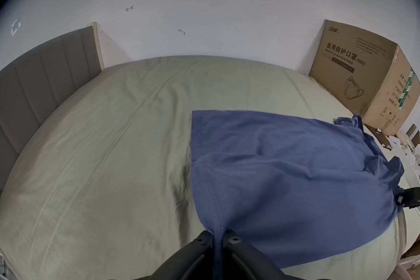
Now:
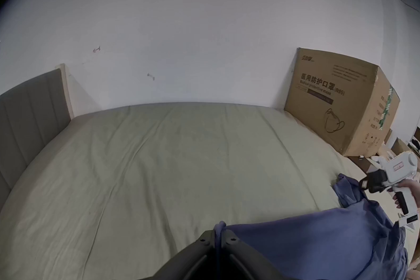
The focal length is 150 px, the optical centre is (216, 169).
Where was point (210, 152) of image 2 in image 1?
[232, 87]
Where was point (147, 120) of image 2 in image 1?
[178, 65]
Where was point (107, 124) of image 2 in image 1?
[139, 68]
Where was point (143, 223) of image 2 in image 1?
[169, 122]
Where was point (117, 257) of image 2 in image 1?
[141, 143]
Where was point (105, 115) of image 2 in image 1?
[137, 64]
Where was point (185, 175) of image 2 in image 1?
[209, 97]
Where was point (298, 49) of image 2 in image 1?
[325, 21]
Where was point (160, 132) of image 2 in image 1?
[189, 72]
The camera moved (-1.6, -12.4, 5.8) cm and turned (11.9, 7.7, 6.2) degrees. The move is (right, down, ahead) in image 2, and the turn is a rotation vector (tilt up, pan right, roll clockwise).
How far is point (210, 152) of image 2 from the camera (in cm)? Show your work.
Same point in image 1: (232, 87)
Lens distortion: too large to triangulate
Estimated depth ≈ 43.9 cm
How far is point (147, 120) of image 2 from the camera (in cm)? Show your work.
Same point in image 1: (178, 65)
Lens distortion: too large to triangulate
Estimated depth ≈ 59.0 cm
